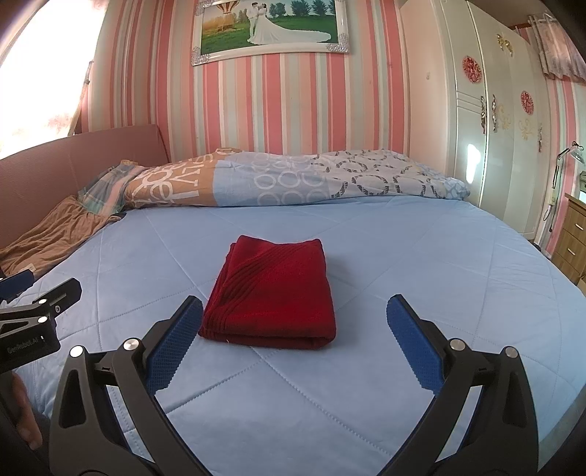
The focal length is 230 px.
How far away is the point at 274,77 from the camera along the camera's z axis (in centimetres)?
152.3

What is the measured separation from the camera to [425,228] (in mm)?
687

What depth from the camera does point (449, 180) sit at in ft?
3.319

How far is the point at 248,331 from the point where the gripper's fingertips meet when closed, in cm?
21.8

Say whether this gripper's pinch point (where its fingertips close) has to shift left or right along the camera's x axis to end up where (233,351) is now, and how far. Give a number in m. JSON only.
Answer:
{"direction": "left", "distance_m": 0.091}

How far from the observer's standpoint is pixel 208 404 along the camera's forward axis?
219 millimetres

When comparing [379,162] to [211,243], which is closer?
[211,243]

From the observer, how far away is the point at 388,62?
54.86 inches

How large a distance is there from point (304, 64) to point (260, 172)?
124.0 centimetres

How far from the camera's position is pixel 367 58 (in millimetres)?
1396

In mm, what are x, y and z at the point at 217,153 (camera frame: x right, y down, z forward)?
(-566, -602, 1561)

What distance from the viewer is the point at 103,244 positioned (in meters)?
0.652

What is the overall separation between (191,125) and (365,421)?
2160mm

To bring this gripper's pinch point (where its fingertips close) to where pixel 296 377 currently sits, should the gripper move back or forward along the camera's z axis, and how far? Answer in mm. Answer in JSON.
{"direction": "forward", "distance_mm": 134}

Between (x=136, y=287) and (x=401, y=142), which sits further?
(x=401, y=142)

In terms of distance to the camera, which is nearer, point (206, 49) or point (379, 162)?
point (379, 162)

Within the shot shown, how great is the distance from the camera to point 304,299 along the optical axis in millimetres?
352

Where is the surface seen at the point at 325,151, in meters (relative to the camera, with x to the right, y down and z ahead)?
(0.266, -0.692, 1.786)

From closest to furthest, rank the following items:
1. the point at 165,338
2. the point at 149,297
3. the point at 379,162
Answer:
the point at 165,338
the point at 149,297
the point at 379,162

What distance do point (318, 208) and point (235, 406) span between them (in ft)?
2.491

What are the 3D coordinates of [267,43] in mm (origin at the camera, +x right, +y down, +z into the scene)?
(-213, -1564, 1356)

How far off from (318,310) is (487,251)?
622 millimetres

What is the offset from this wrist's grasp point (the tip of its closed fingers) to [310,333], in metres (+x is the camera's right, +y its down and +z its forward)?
(0.023, 0.105, 0.170)

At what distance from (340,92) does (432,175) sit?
41.69 inches

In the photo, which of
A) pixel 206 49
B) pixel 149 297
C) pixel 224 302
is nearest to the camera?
pixel 224 302

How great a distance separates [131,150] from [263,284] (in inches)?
66.23

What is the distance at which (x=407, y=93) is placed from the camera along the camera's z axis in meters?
1.498
